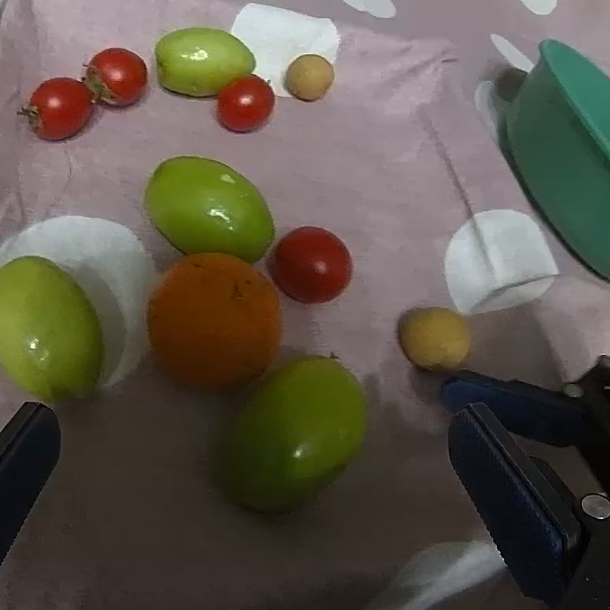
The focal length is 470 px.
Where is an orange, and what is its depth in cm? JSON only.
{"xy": [214, 319], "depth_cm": 13.1}
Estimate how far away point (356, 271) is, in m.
0.187
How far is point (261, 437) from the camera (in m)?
0.122
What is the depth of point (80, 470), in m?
0.118
